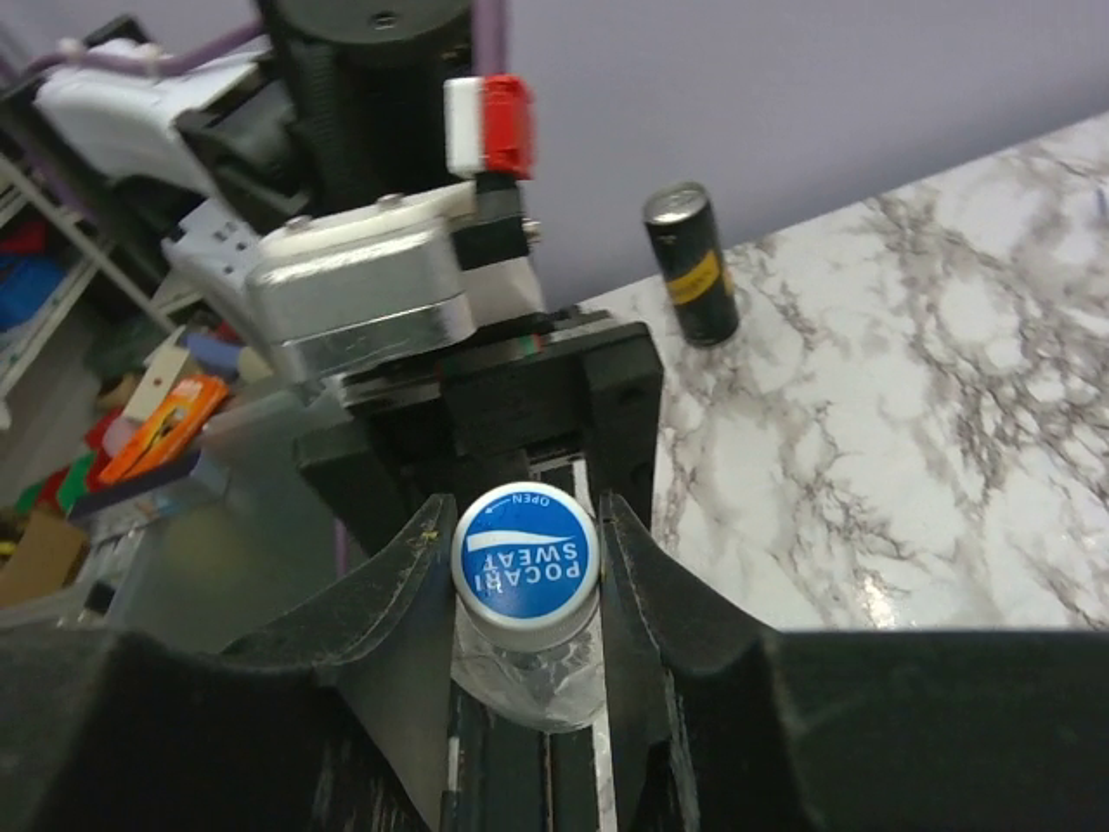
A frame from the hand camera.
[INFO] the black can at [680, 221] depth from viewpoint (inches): 20.9
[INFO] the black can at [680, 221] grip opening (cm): 5.1
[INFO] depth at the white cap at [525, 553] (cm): 12.3
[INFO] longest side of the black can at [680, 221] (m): 0.149
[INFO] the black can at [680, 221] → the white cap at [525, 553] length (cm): 45.7
